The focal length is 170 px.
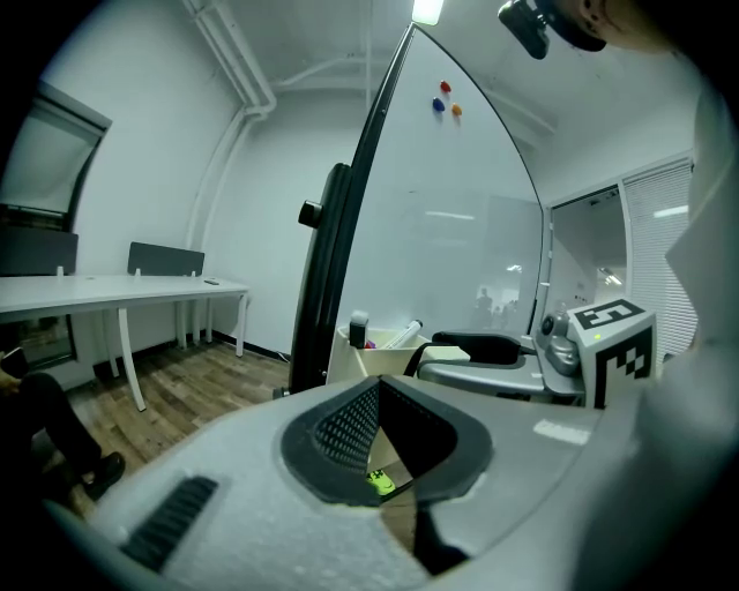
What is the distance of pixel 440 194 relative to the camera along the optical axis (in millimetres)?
241

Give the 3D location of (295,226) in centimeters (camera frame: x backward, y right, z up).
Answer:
(-154.1, -75.5, 64.0)

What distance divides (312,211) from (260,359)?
2.021m

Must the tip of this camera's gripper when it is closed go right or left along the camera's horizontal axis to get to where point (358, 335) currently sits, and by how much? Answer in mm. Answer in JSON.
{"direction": "left", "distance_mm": 20}

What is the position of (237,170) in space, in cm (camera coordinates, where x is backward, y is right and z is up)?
(-137.8, -148.7, 134.6)

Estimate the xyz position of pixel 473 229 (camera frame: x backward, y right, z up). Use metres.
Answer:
(-0.305, 0.199, 0.126)

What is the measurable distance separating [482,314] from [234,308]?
2.087 metres

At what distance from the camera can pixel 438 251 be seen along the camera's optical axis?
0.254 metres

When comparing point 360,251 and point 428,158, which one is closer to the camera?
point 360,251

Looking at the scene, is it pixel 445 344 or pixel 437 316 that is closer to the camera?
pixel 445 344

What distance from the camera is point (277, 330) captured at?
165.5 cm

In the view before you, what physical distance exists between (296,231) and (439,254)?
163.2 centimetres

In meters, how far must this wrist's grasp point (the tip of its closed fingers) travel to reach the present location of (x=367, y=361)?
0.046

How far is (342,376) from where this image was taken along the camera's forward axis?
0.508ft

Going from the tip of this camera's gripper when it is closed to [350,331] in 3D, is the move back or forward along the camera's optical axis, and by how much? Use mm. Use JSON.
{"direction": "forward", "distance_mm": 26}

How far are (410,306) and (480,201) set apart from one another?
0.946 ft

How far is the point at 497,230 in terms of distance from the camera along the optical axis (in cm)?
37.0

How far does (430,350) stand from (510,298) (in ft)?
1.707

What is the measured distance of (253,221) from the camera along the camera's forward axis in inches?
58.44

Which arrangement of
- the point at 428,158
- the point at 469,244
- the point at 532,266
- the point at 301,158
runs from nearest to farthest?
1. the point at 428,158
2. the point at 469,244
3. the point at 532,266
4. the point at 301,158

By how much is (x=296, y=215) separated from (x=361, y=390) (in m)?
1.812

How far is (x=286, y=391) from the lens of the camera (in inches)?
6.67

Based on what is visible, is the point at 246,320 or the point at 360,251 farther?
the point at 246,320

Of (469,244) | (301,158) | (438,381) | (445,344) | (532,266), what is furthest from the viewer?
(301,158)

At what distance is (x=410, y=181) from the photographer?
0.683ft

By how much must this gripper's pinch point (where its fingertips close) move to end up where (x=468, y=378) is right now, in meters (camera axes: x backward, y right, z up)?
(0.001, 0.061, -0.008)

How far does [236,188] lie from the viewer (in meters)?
1.410
